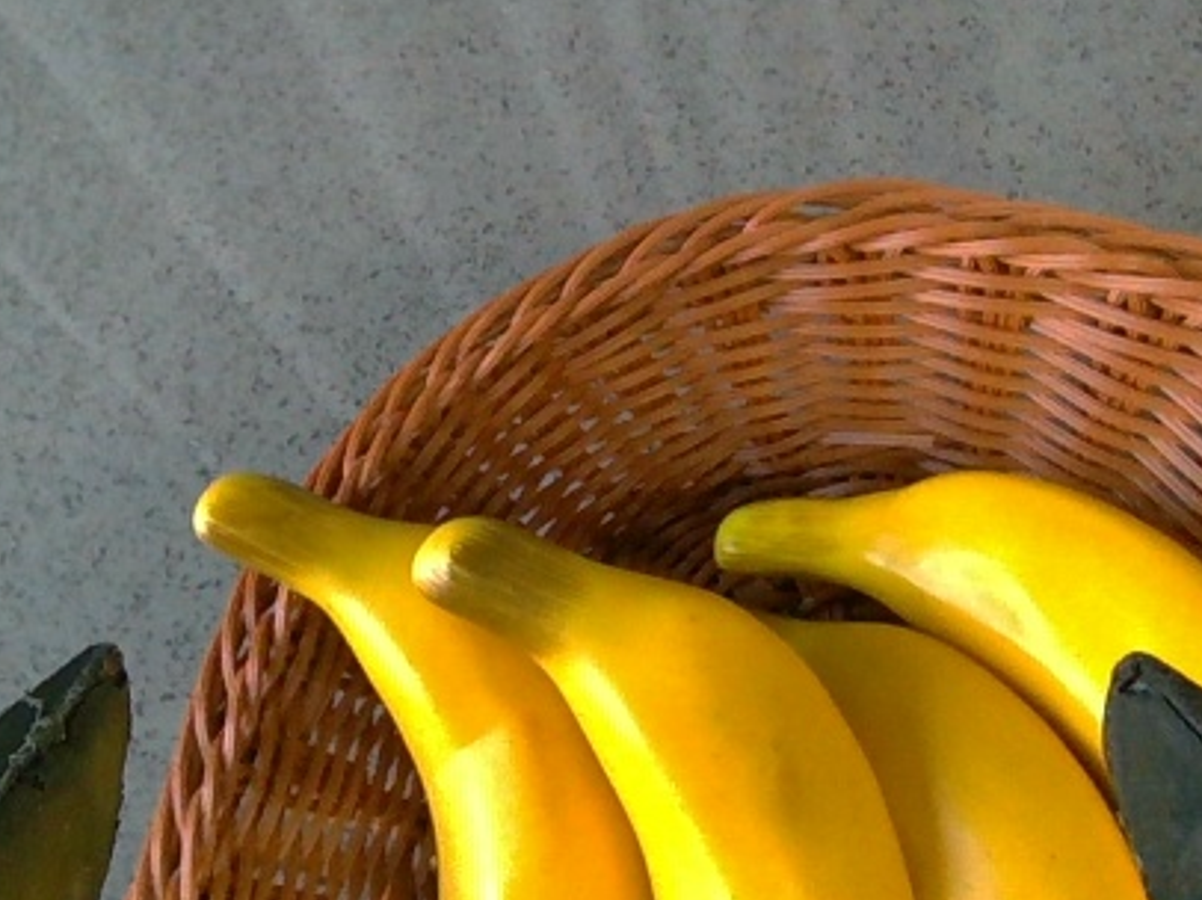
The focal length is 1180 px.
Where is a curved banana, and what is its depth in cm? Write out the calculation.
Position in the image: (1031, 572)
Endpoints: (1024, 695), (1127, 512)
Apparent size = sqrt((1127 - 1024)^2 + (695 - 512)^2) = 210 px
Real size ≈ 3.7 cm
Depth = focal length * real size / apparent size = 1180 * 3.7 / 210 = 20.8 cm
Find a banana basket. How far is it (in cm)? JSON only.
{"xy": [848, 336], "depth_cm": 23.9}
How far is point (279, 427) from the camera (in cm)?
33.0
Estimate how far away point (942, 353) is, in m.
0.23
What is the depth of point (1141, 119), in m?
0.30
